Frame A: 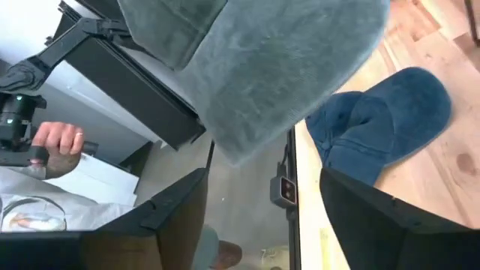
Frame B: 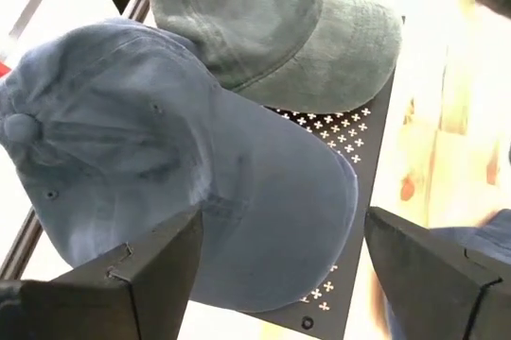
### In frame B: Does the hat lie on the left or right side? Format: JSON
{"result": "left"}

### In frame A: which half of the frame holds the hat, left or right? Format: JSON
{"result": "right"}

